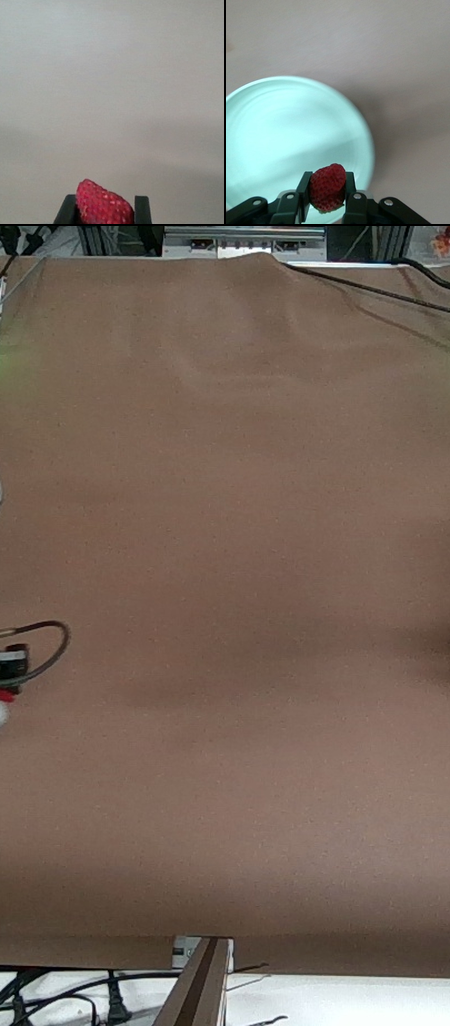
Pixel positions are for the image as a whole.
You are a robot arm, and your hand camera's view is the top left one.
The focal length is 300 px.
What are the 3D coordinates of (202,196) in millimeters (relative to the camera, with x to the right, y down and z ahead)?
(104, 98, 344)

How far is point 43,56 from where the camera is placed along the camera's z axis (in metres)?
0.350

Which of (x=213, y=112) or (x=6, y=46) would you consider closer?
(x=213, y=112)

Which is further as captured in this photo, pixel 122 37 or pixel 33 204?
pixel 33 204

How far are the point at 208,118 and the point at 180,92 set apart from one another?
4.3 cm

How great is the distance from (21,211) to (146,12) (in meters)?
0.282

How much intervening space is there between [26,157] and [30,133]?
0.096 feet

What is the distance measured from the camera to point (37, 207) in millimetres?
375

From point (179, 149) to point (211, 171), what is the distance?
0.045 meters

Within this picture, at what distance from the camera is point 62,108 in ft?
1.165

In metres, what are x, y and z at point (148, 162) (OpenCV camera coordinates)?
(0.043, 0.058, 0.348)

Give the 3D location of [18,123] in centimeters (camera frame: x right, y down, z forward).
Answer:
(-11.2, 1.4, 36.5)

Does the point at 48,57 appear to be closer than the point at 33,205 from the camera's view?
Yes

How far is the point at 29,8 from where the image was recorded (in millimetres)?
345

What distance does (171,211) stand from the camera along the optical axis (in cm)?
35.1

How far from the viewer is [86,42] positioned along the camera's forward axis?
1.118ft

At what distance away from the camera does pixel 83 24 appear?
339 millimetres

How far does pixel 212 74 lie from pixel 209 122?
0.053 meters

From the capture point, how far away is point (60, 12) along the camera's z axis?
1.118ft

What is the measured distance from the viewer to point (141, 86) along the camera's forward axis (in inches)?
13.31

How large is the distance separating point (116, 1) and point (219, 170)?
0.732 ft
